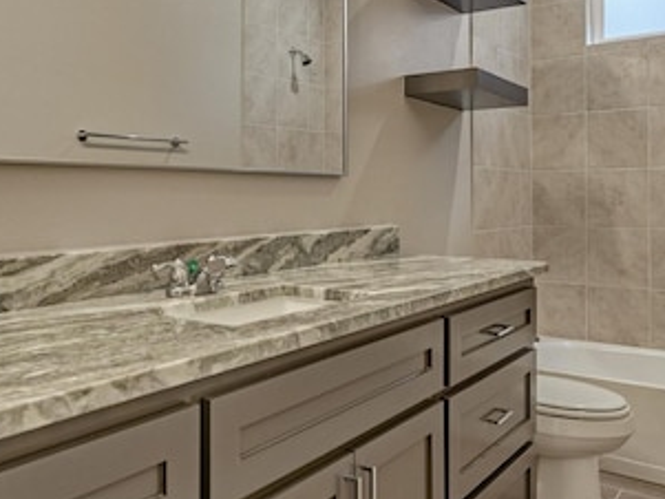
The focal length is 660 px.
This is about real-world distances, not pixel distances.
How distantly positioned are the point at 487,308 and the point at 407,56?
1.09 metres

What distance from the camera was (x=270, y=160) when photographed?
6.06ft

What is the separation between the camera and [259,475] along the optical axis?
41.7 inches

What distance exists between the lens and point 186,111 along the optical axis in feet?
5.32

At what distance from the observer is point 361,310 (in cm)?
125

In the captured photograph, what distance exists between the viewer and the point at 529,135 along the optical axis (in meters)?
3.47

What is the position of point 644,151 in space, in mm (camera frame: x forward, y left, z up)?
(3173, -1537, 489)

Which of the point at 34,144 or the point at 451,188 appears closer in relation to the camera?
the point at 34,144

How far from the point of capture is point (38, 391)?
2.46ft

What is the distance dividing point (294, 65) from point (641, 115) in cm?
205

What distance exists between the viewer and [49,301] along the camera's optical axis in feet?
4.33

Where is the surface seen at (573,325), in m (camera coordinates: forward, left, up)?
(3.47, -1.26, -0.39)

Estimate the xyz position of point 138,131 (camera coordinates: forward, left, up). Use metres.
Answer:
(1.51, 0.44, 0.27)

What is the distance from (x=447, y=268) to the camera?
6.54 feet

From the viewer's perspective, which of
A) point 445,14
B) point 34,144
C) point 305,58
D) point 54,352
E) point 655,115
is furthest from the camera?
point 655,115

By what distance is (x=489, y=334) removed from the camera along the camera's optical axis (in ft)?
5.85

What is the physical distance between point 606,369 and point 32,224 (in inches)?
111

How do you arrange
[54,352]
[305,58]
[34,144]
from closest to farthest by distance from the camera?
1. [54,352]
2. [34,144]
3. [305,58]

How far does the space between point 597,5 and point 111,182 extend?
2.84 metres

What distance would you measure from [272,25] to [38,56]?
2.37 ft

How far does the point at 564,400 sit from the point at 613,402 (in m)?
0.17

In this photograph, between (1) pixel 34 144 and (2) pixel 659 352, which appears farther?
(2) pixel 659 352

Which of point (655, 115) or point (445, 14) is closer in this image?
point (445, 14)
